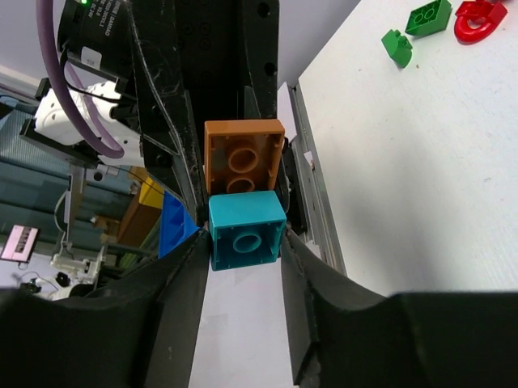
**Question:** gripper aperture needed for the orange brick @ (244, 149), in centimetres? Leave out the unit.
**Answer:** 3.3

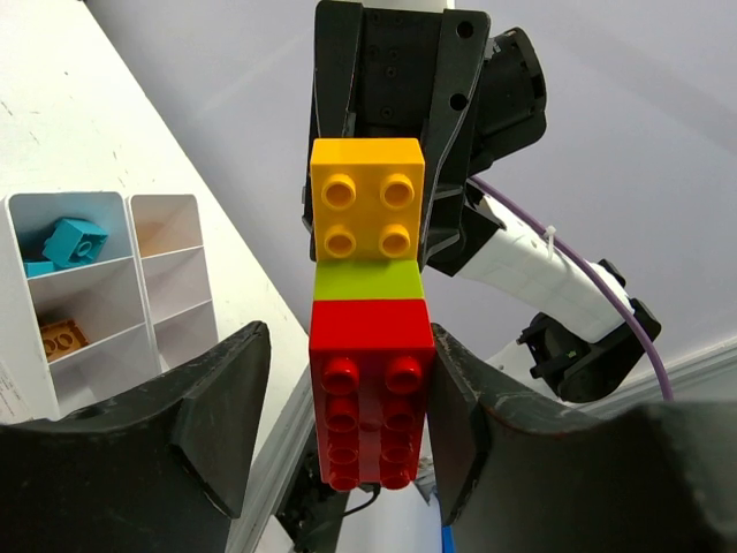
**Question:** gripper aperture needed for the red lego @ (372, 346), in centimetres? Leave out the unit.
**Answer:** 3.0

